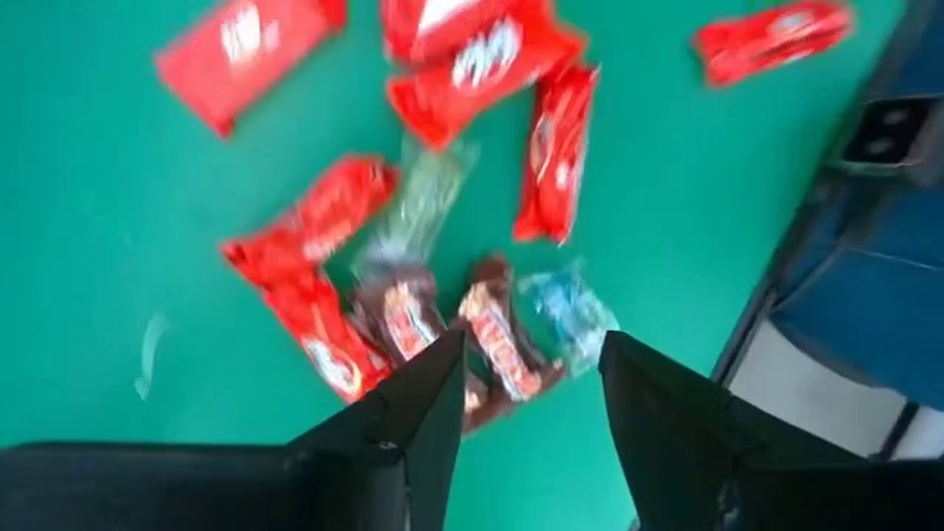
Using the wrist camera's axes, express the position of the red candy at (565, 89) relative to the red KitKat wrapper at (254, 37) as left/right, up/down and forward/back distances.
right by 5.4 inches / down by 0.4 inches / forward by 1.2 inches
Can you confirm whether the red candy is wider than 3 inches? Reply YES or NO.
NO
